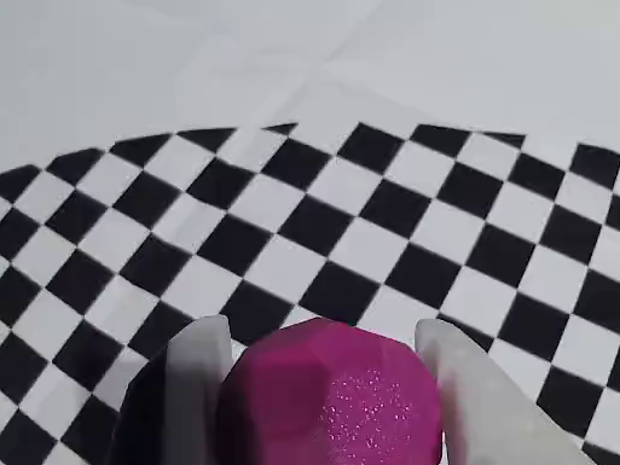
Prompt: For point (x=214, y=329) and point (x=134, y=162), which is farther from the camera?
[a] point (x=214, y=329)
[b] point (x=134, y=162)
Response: [b]

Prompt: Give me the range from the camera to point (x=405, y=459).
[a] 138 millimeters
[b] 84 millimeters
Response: [b]

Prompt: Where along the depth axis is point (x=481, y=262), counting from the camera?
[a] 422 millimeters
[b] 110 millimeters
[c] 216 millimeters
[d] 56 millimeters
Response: [c]

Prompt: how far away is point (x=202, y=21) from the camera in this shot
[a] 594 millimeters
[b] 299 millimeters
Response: [b]

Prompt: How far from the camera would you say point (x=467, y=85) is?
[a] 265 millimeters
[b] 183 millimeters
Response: [a]

